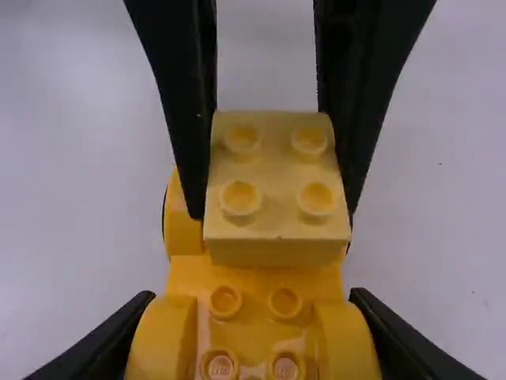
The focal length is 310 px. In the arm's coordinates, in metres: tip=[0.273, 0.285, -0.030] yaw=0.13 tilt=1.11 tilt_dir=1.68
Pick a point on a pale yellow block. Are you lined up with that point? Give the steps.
Pale yellow block: pixel (277, 182)
Where the gripper would land if lowered vertically: (256, 307)
Offset right in the picture ≈ 0.004 m
Offset up in the picture ≈ 0.017 m
Picture right, in the arm's axes = (cos(yaw), sin(yaw)) = (cos(0.13), sin(0.13)) = (0.992, 0.130)
Picture up, in the arm's axes = (-sin(yaw), cos(yaw)) = (-0.130, 0.992)
Move = offset right · picture right + offset up · picture up = 0.004 · (0.992, 0.130) + 0.017 · (-0.130, 0.992) = (0.002, 0.017) m
Target = tip + move = (0.273, 0.285) + (0.002, 0.017) = (0.275, 0.302) m
Length of the move = √(0.002² + 0.017²) = 0.017 m
Lined up (within 0.02 m)? 0.017 < 0.02, so yes
